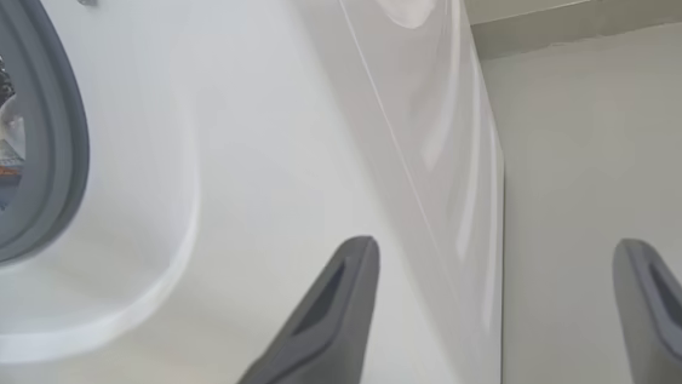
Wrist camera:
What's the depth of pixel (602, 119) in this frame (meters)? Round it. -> About 0.84 meters.
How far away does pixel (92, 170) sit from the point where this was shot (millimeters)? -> 387 millimeters.
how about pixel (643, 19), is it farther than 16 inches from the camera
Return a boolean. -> True
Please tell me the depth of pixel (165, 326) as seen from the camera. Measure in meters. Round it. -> I'd estimate 0.43 meters.
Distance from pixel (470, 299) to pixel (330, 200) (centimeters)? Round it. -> About 21 centimeters, straight-line.
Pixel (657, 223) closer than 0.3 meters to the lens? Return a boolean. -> False
